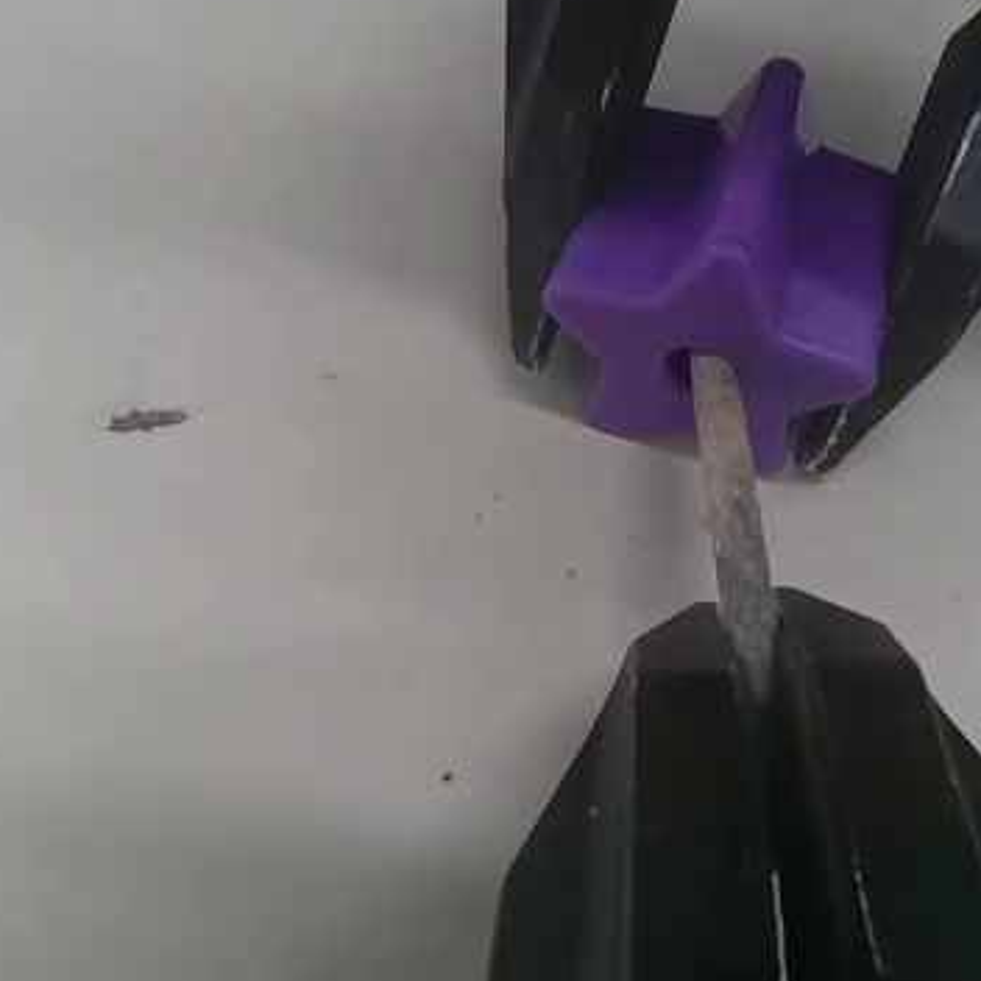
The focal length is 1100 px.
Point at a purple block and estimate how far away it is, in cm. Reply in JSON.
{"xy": [734, 241], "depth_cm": 10.1}
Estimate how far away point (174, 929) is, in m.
0.09
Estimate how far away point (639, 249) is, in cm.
10.7
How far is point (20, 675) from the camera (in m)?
0.10
